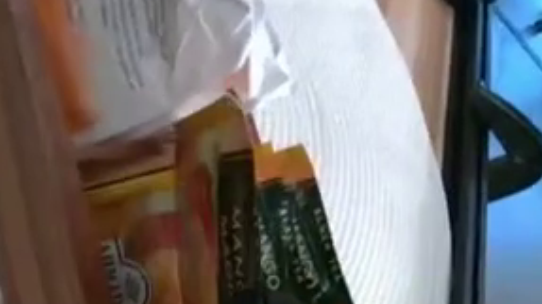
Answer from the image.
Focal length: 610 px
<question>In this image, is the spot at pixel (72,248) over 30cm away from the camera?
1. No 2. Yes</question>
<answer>1</answer>
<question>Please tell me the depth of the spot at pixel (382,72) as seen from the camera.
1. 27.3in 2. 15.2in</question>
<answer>2</answer>
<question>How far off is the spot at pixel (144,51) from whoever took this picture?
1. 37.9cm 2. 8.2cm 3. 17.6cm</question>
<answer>3</answer>
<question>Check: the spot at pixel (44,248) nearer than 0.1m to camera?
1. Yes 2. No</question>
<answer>2</answer>
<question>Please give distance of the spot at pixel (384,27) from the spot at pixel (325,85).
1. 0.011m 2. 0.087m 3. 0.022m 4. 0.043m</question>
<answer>2</answer>
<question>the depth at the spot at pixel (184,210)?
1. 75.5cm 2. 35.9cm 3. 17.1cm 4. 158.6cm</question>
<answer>3</answer>
